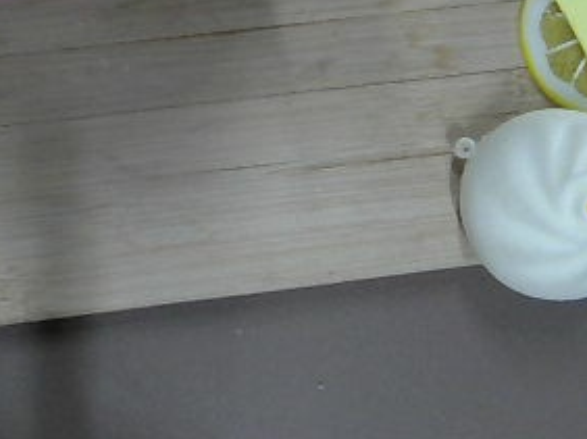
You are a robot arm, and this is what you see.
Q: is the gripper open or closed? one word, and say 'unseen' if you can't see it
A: unseen
Q: Tell me how far into the scene the wooden board at (167, 182) sits, measured from the camera.
A: Around 31.4 cm.
Q: From this vantage point, how far off is point (190, 100)?
A: Roughly 31.4 cm from the viewpoint.
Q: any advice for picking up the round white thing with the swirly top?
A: grip it gently around its sides so you don't squash it or tug on the little loop.
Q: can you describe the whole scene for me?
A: a pale wooden surface with visible seams fills most of the view, with a plain dark grey surface along the bottom. on the right there's a round white bun-like object with a swirled top and a small loop, partly cut off by the edge. above it, in the top right corner, is part of what looks like a yellow lemon slice.
Q: What's the distance to point (573, 383) from the camera position?
A: 35.0 cm, roughly.
